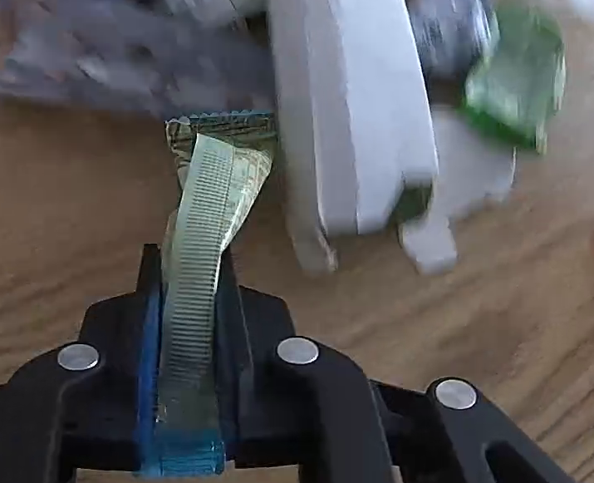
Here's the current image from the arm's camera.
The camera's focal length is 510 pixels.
[INFO] closer to camera (the spot at <213, 143> vs the spot at <99, 396>): the spot at <99, 396>
[INFO] Euclidean the spot at <213, 143>–the spot at <468, 67>: 11.2 cm
[INFO] the spot at <149, 121> depth from viewpoint: 17.8 cm
